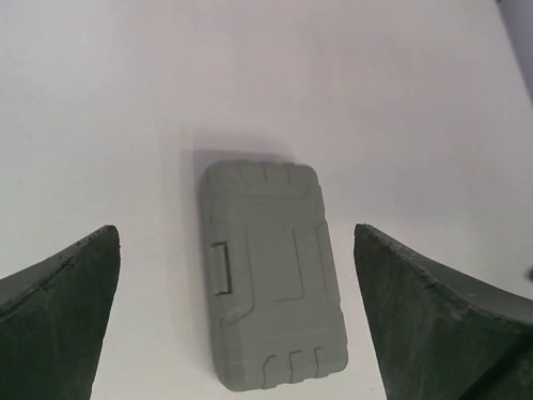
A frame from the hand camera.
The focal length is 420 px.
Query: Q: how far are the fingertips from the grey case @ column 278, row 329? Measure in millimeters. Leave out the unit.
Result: 226
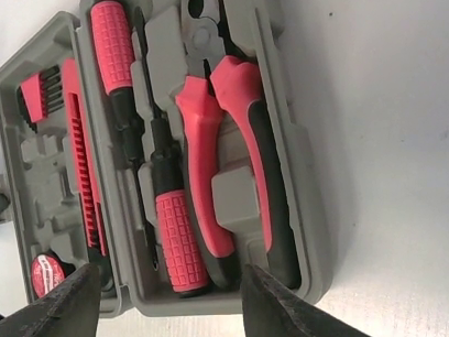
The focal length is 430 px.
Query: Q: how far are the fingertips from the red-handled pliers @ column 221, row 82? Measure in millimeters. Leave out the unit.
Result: 98
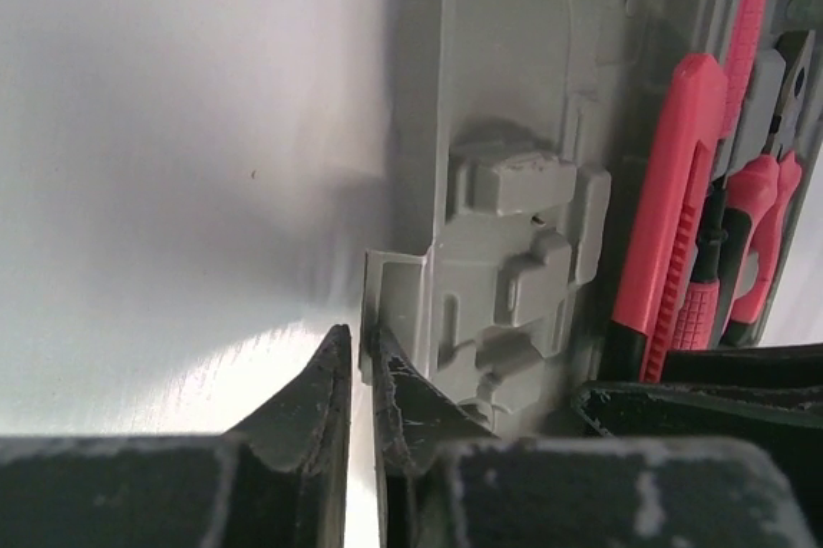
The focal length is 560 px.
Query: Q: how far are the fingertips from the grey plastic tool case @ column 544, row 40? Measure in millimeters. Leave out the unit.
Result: 108
